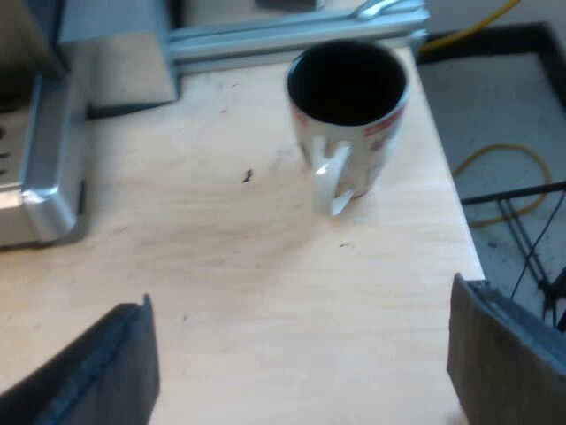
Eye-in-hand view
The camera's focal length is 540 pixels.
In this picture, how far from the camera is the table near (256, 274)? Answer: The table near (256, 274) sits about 40.6 cm away.
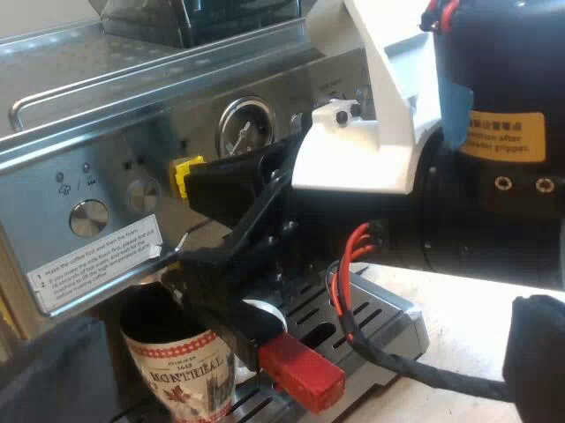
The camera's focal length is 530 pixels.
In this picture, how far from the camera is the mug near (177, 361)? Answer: The mug near (177, 361) sits about 35.9 cm away.
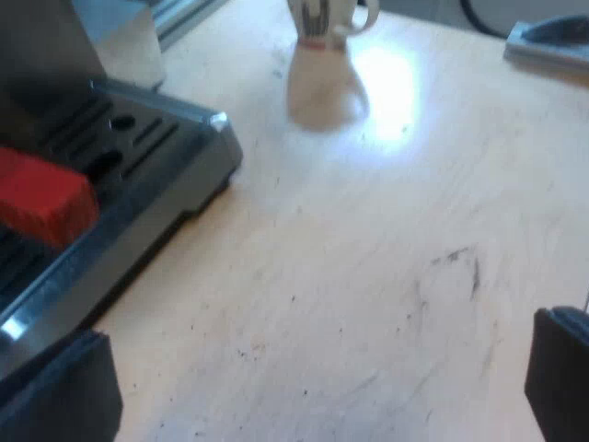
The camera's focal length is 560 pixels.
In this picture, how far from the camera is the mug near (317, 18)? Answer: The mug near (317, 18) sits about 55.2 cm away.
